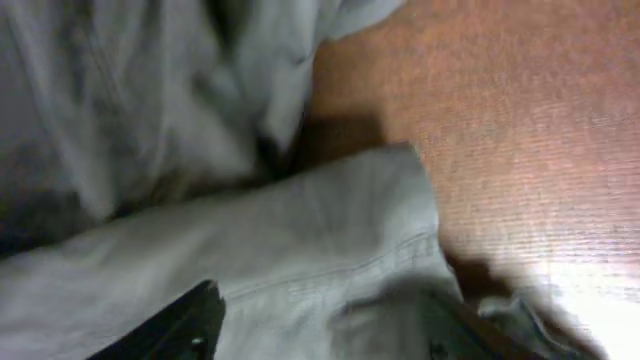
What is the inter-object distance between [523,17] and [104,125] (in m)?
0.185

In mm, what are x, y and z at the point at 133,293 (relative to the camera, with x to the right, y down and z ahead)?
(-80, 50, 141)

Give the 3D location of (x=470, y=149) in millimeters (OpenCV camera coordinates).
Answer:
(71, -14, 150)

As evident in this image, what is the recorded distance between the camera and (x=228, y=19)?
4.37 inches

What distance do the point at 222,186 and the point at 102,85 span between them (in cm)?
6.1

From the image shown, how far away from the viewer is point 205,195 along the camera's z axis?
13.7 cm

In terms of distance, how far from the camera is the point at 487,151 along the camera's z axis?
14.8 centimetres

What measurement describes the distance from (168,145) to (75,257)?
67 mm

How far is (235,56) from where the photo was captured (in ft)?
0.375

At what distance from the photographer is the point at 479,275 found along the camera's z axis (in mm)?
153

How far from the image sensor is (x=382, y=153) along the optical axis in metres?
0.127

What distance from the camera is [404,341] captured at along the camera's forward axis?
0.121 meters

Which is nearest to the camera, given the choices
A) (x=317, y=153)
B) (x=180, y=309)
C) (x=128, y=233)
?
(x=180, y=309)

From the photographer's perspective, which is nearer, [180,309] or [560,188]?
[180,309]

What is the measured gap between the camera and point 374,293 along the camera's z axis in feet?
0.447

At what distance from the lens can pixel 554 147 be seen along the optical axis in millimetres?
142

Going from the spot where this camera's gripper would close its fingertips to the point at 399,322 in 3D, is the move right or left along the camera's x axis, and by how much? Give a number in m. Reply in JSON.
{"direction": "right", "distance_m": 0.032}

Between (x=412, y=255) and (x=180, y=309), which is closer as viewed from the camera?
(x=180, y=309)

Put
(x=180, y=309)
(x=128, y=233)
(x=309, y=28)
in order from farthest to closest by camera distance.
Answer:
(x=128, y=233)
(x=309, y=28)
(x=180, y=309)

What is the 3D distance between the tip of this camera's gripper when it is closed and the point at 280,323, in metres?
0.055

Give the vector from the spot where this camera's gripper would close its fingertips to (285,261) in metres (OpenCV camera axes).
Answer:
(-0.012, -0.002, 0.036)

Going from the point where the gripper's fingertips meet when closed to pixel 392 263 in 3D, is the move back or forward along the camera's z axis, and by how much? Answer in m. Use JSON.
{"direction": "forward", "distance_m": 0.035}

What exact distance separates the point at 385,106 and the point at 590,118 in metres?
0.087

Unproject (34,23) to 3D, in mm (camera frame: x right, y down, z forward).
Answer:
(-103, -57, 118)

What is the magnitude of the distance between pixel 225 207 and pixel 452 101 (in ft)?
0.368

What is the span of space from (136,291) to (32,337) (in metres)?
0.058
